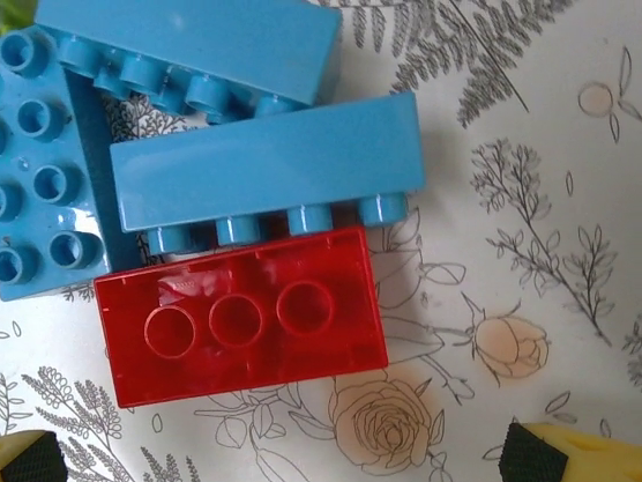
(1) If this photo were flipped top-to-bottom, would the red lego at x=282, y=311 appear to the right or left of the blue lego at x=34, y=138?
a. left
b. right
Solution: b. right
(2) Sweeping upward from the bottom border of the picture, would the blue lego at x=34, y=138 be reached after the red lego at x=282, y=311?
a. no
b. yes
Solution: b. yes
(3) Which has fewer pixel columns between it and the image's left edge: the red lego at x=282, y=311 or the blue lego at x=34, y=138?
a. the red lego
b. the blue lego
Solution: b. the blue lego
